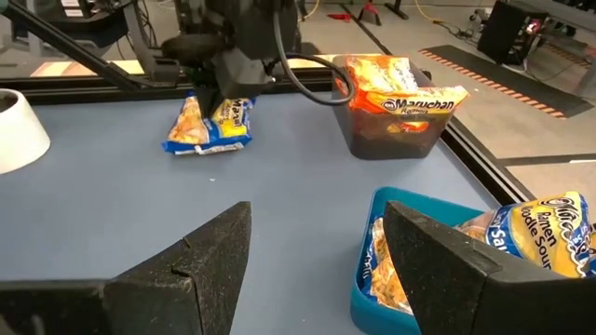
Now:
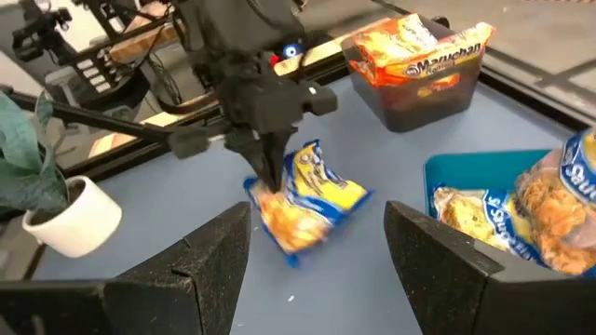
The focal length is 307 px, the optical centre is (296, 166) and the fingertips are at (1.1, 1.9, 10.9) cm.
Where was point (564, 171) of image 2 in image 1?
[490, 232]
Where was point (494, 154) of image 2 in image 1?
[438, 201]
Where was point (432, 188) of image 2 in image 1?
[375, 216]
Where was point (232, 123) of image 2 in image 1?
[202, 80]
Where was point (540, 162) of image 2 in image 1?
[472, 220]
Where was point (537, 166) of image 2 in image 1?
[469, 223]
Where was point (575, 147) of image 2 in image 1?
[503, 214]
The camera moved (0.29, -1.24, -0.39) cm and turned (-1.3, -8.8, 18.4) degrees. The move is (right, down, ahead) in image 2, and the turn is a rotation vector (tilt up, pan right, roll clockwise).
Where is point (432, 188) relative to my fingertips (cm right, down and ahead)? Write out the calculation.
Match in image 1: (375, 216)
Lens distortion: small
Corrected for the turn = (375, 216) rotated by (1.3, 8.8, -18.4) degrees = (438, 175)
Disparity in y = 175 - 188 = -13 px
Pixels from centre = 175 - 166 = 9 px
Depth = (focal length * move down - pixels from centre * move ahead) / disparity = (307 * (-1.24) - 9 * (-0.39)) / (-13) = (-380.68 - (-3.51)) / (-13) = -377.17 / (-13) = 29.0 cm
Right of the camera = (x - centre x) * depth / focal length = (432 - 296) * 29.0 / 307 = 12.8 cm
Down from the camera = (y - centre y) * depth / focal length = (188 - 166) * 29.0 / 307 = 2.1 cm
From the fingertips = (right, down, depth) - fingertips = (12.8, 2.1, 29.0) - (1.1, 1.9, 10.9) = (11.7, 0.2, 18.1) cm
Between the fingers? no
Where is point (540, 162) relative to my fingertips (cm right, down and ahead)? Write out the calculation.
Match in image 1: (472, 220)
Lens distortion: small
Corrected for the turn = (472, 220) rotated by (1.3, 8.8, -18.4) degrees = (548, 146)
Disparity in y = 146 - 162 = -16 px
Pixels from centre = 146 - 166 = -20 px
Depth = (focal length * move down - pixels from centre * move ahead) / disparity = (307 * (-1.24) - (-20) * (-0.39)) / (-16) = (-380.68 - 7.8) / (-16) = -388.48 / (-16) = 24.3 cm
Right of the camera ≈ 19.6 cm
Down from the camera ≈ -0.3 cm
From the fingertips = (right, down, depth) - fingertips = (19.6, -0.3, 24.3) - (1.1, 1.9, 10.9) = (18.5, -2.2, 13.4) cm
Between the fingers? no
